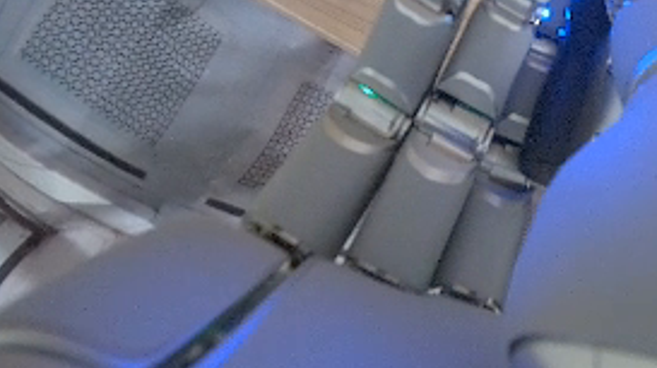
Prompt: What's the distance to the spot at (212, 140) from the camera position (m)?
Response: 0.471 metres

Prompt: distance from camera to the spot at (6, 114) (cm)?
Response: 47.4 centimetres

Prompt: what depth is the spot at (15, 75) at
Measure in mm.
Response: 479 millimetres

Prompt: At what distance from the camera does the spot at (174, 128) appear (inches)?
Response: 18.8 inches

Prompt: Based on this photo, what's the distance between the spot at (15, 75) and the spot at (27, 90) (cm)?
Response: 1.3 centimetres

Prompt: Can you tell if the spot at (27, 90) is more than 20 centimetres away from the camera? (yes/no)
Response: yes

